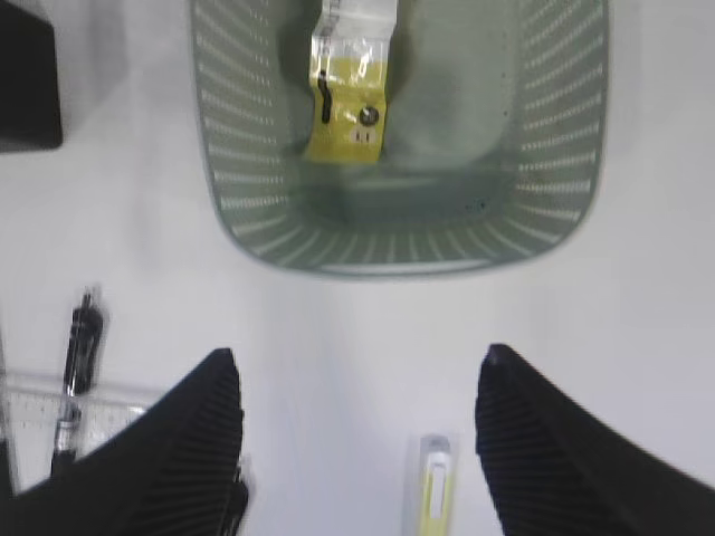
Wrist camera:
How far off is the pen located at x=87, y=323 from the hand's fingertips in centimetres?
23.9
